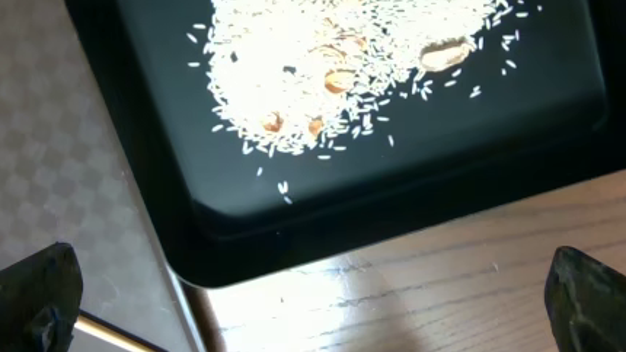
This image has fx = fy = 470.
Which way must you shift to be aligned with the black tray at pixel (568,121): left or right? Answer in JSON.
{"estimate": "right"}

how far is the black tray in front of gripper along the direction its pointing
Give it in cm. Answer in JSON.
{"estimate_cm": 17.5}

